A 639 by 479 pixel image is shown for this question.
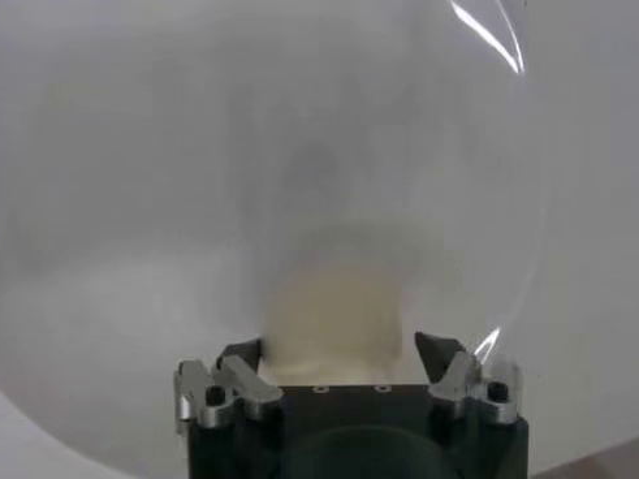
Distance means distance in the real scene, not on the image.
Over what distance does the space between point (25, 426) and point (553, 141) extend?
0.34 meters

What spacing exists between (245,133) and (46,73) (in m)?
0.09

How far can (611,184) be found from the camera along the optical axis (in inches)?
11.72

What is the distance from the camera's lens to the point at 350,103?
23.5cm

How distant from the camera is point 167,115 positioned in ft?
0.69

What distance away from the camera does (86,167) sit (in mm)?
199

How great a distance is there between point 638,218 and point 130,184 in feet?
1.11

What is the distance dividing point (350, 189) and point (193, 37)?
0.361 feet

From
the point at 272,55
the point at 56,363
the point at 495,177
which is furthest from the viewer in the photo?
the point at 495,177

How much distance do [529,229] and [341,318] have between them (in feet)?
0.45

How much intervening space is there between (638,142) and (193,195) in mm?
306

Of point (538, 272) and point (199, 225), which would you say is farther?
point (538, 272)

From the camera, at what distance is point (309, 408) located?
0.15 meters

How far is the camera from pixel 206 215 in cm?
21.7

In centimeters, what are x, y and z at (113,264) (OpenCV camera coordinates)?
(-9.8, 1.2, 20.4)

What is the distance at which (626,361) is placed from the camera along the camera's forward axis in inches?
12.55

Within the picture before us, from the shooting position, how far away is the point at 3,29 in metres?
0.18

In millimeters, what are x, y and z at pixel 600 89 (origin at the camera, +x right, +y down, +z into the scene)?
(190, -102, 288)

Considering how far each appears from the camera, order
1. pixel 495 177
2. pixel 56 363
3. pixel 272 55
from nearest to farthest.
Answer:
pixel 56 363, pixel 272 55, pixel 495 177

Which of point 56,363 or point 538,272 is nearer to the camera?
point 56,363

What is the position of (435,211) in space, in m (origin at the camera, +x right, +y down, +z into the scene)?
(0.069, -0.017, 0.257)

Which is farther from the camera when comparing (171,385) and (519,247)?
(519,247)

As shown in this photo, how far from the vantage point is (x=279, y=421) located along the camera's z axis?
0.483ft
